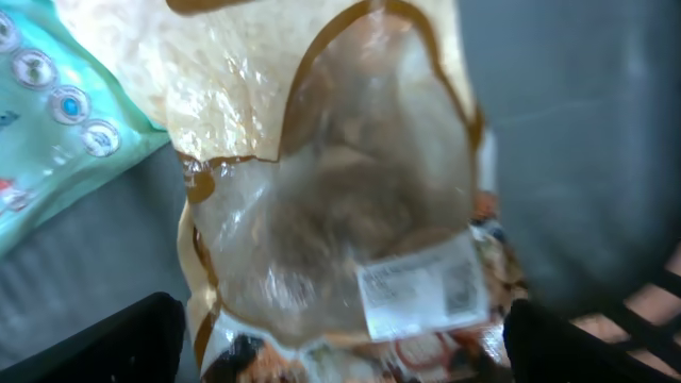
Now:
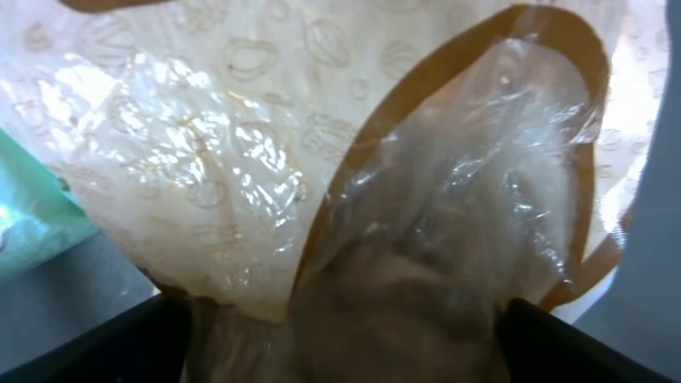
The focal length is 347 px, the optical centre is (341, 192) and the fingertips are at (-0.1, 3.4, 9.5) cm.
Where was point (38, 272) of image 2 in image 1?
[129, 177]
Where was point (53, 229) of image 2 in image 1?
[143, 138]
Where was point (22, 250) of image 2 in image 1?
[127, 151]
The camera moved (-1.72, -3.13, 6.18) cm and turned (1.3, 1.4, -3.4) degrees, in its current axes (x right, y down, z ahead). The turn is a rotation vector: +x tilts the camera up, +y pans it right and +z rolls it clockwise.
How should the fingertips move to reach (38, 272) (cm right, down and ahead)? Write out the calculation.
Same point in image 1: (129, 177)
Lens distortion: small
Corrected for the turn = (129, 177) rotated by (-1.3, -1.4, 3.4) degrees = (118, 172)
Disparity in y = 172 - 272 = -100 px
Pixels from centre = 172 - 192 = -20 px
Depth = (focal length * move down - pixels from centre * move ahead) / disparity = (347 * (-3.13) - (-20) * 6.18) / (-100) = (-1086.11 - (-123.6)) / (-100) = -962.51 / (-100) = 9.6 cm
Right of the camera: about -8.5 cm
Down from the camera: about 2.3 cm
Offset = (right, down, depth) - fingertips = (-8.5, 2.3, 9.6) - (-0.1, 3.4, 9.5) = (-8.4, -1.1, 0.1) cm
Between the fingers? no
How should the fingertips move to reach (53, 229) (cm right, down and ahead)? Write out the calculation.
Same point in image 1: (143, 138)
Lens distortion: small
Corrected for the turn = (143, 138) rotated by (-1.3, -1.4, 3.4) degrees = (136, 133)
Disparity in y = 133 - 229 = -96 px
Pixels from centre = 133 - 192 = -59 px
Depth = (focal length * move down - pixels from centre * move ahead) / disparity = (347 * (-3.13) - (-59) * 6.18) / (-96) = (-1086.11 - (-364.62)) / (-96) = -721.49 / (-96) = 7.5 cm
Right of the camera = (x - centre x) * depth / focal length = (53 - 341) * 7.5 / 347 = -6.2 cm
Down from the camera = (y - centre y) * depth / focal length = (229 - 192) * 7.5 / 347 = 0.8 cm
Offset = (right, down, depth) - fingertips = (-6.2, 0.8, 7.5) - (-0.1, 3.4, 9.5) = (-6.1, -2.6, -2.0) cm
Between the fingers? no
